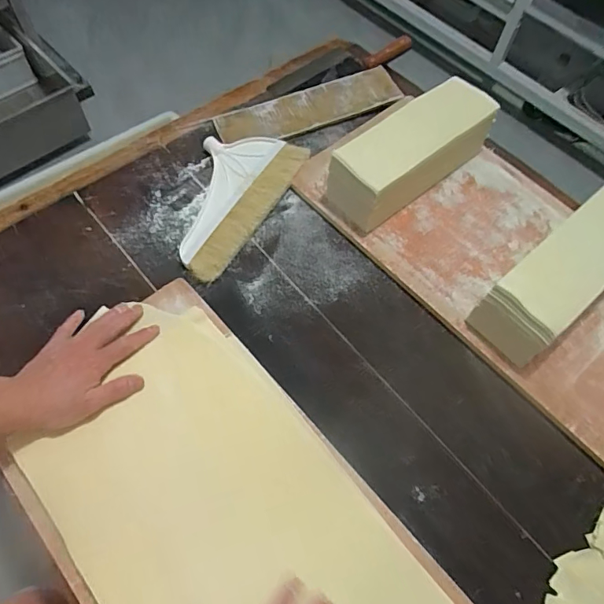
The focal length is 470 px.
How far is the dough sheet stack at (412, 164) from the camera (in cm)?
71.6
